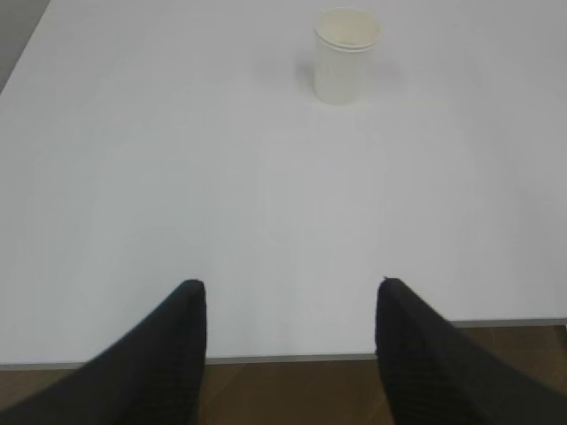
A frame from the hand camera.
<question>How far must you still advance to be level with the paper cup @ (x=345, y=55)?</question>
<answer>About 379 millimeters.</answer>
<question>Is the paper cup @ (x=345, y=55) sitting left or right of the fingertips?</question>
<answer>Right, as far as I can tell.</answer>
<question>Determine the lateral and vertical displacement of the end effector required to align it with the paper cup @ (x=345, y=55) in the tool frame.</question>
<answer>Move the gripper 60 millimeters right and 48 millimeters up.</answer>
